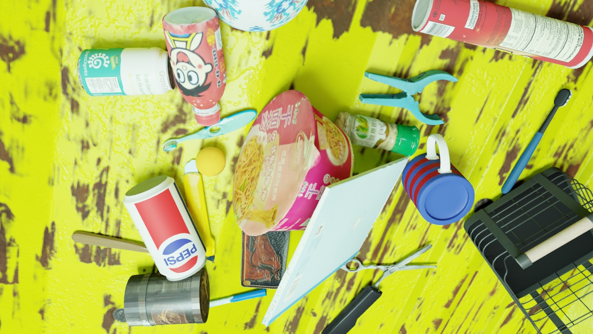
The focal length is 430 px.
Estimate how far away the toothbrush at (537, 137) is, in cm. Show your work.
Opposite edges: (567, 89), (501, 193)
True span across the view ≈ 17.4 cm
Apparent span = √((567 − 501)² + (193 − 89)²) = 123 px
Depth = focal length × true span / apparent span = 430 × 17.4 / 123 = 60.8 cm
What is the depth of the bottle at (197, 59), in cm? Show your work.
Opposite edges: (187, 7), (209, 126)
True span across the view ≈ 14.4 cm
Apparent span = √((209 − 187)² + (126 − 7)²) = 121 px
Depth = focal length × true span / apparent span = 430 × 14.4 / 121 = 51.2 cm
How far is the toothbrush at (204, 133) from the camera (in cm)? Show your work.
Opposite edges: (163, 150), (257, 113)
True span across the view ≈ 13.3 cm
Apparent span = √((257 − 163)² + (150 − 113)²) = 101 px
Depth = focal length × true span / apparent span = 430 × 13.3 / 101 = 56.6 cm
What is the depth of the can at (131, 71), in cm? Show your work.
Opposite edges: (77, 72), (171, 69)
True span across the view ≈ 11.1 cm
Apparent span = √((171 − 77)² + (72 − 69)²) = 94 px
Depth = focal length × true span / apparent span = 430 × 11.1 / 94 = 50.8 cm
